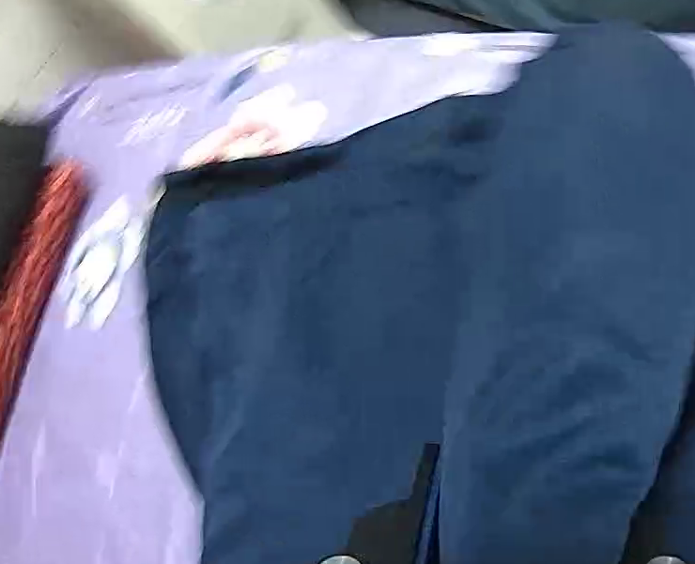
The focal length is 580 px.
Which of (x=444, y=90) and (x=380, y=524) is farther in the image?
(x=444, y=90)

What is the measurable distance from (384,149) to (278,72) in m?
0.288

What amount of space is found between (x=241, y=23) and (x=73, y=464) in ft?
3.272

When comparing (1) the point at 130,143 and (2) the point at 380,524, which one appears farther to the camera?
(1) the point at 130,143

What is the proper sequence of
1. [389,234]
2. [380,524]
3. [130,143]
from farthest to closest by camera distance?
[130,143]
[389,234]
[380,524]

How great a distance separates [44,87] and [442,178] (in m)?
1.442

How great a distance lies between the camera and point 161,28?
3.548ft

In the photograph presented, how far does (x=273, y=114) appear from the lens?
0.535 meters

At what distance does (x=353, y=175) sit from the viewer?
33.1 cm

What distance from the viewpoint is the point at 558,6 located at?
3.325ft

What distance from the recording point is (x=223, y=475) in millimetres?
261

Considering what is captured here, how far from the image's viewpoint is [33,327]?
0.619 meters

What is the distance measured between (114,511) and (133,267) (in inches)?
9.18

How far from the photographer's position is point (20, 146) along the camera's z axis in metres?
0.581

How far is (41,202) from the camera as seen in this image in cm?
60.9

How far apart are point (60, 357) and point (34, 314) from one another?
0.248ft

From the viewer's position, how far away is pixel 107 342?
1.770 feet

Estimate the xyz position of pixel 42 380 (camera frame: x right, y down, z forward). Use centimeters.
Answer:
(-35.6, 10.2, 58.9)

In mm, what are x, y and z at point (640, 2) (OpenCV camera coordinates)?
(471, -497, 818)

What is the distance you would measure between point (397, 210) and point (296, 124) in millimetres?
246

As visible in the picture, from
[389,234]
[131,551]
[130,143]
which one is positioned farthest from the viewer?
[130,143]

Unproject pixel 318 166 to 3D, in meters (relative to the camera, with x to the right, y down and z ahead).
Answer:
(-0.019, -0.071, 0.353)
